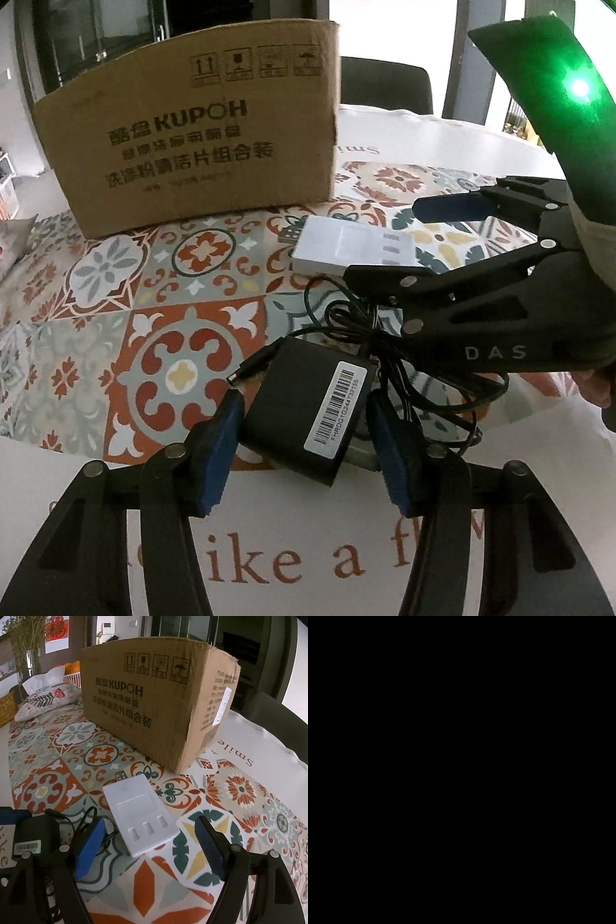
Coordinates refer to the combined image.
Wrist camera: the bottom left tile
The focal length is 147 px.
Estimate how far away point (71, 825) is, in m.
0.131
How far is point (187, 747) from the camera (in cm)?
14.7
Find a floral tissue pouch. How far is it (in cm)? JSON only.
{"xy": [49, 699], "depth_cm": 28.7}
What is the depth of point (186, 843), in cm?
12.9
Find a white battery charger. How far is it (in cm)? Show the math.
Location: (142, 815)
Opposite edges: (116, 824), (162, 802)
Size in pixels = √((162 − 116)² + (824 − 802)²) = 51 px
Real size ≈ 4.7 cm
Depth = focal length × real size / size in pixels = 147 × 4.7 / 51 = 13.5 cm
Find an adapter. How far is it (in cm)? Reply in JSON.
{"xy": [33, 837], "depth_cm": 8.9}
